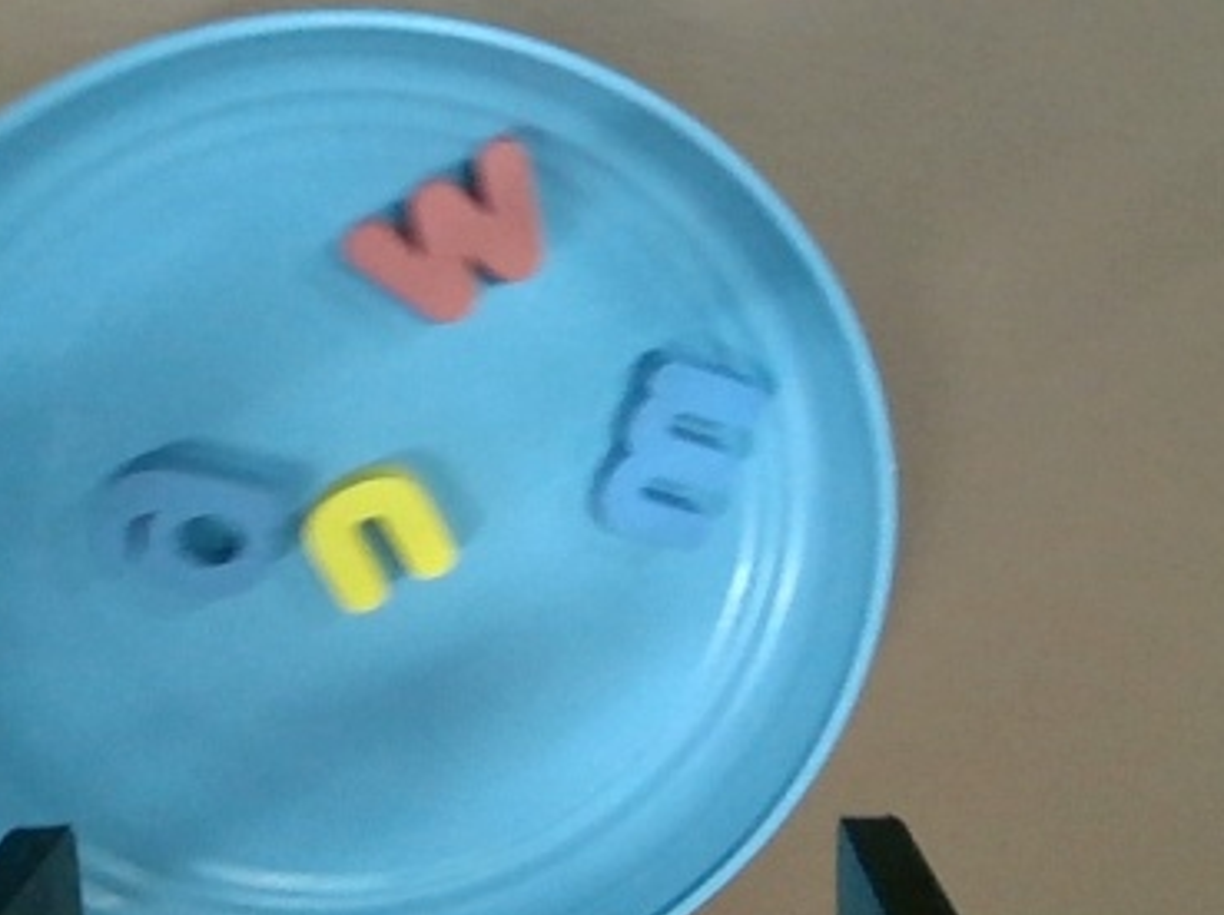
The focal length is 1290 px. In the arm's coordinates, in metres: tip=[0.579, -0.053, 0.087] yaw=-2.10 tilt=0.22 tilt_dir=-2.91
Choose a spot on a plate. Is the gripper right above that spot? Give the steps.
Plate: pixel (323, 475)
Going straight down, the gripper lands at: (416, 567)
Error right in the image: about -0.017 m
Error up in the image: about 0.018 m
Image right, in the arm's axes = (cos(yaw), sin(yaw)) = (cos(-2.10), sin(-2.10)) = (-0.505, -0.863)
Image up, in the arm's axes = (-sin(yaw), cos(yaw)) = (0.863, -0.505)
Move = error right * image right + error up * image up = -0.017 * (-0.505, -0.863) + 0.018 * (0.863, -0.505) = (0.024, 0.006) m
Target = tip + move = (0.579, -0.053) + (0.024, 0.006) = (0.603, -0.047) m
Distance to move = sqrt(0.024^2 + 0.006^2) = 0.025 m
Lined up (within 0.02 m)? 0.025 >= 0.02, so no
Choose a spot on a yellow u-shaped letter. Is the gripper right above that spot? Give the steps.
Yellow u-shaped letter: pixel (383, 498)
Going straight down, the gripper lands at: (416, 567)
Error right in the image: about -0.006 m
Error up in the image: about 0.015 m
Image right, in the arm's axes = (cos(yaw), sin(yaw)) = (cos(-2.10), sin(-2.10)) = (-0.505, -0.863)
Image up, in the arm's axes = (-sin(yaw), cos(yaw)) = (0.863, -0.505)
Move = error right * image right + error up * image up = -0.006 * (-0.505, -0.863) + 0.015 * (0.863, -0.505) = (0.016, -0.002) m
Target = tip + move = (0.579, -0.053) + (0.016, -0.002) = (0.595, -0.055) m
Distance to move = sqrt(0.016^2 + (-0.002)^2) = 0.016 m
Lined up (within 0.02 m)? 0.016 < 0.02, so yes
